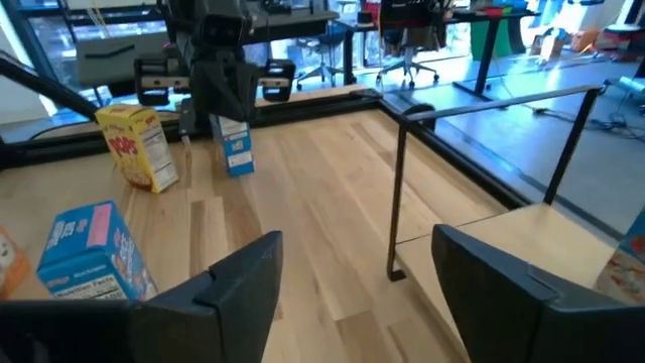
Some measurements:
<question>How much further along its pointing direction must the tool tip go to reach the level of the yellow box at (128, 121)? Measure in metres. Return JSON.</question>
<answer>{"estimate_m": 0.336}</answer>
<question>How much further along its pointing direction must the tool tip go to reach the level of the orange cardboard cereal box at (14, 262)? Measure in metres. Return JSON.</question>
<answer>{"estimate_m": 0.205}</answer>
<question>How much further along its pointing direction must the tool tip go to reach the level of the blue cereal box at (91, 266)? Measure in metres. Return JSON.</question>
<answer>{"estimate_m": 0.093}</answer>
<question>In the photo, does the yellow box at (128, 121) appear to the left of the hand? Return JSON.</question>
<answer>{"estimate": true}</answer>
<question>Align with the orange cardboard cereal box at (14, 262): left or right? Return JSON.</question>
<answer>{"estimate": "left"}</answer>
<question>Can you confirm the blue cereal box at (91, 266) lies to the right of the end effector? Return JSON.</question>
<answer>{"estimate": false}</answer>
